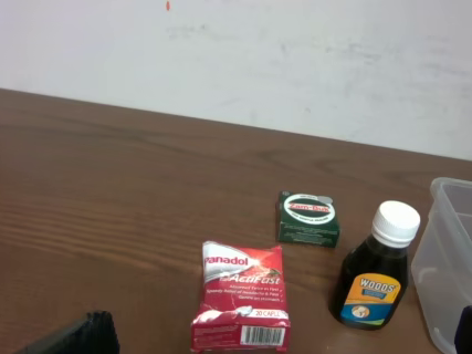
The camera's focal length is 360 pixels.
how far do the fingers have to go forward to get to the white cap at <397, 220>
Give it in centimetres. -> 13.8 cm.
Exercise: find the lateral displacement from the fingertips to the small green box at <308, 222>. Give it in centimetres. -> Right by 3.1 cm.
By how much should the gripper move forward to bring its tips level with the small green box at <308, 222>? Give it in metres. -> 0.249 m.
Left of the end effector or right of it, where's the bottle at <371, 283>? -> Right.
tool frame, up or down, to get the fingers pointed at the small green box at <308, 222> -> Down.
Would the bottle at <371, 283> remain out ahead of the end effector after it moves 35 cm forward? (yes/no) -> No.
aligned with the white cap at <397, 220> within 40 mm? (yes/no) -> No.
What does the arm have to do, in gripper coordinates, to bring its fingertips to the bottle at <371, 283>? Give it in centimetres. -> Right by 7.0 cm, then down by 10.1 cm, then forward by 14.1 cm.
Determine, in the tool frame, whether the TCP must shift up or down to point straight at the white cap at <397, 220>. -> Down.
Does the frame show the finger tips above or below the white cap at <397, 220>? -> Below.
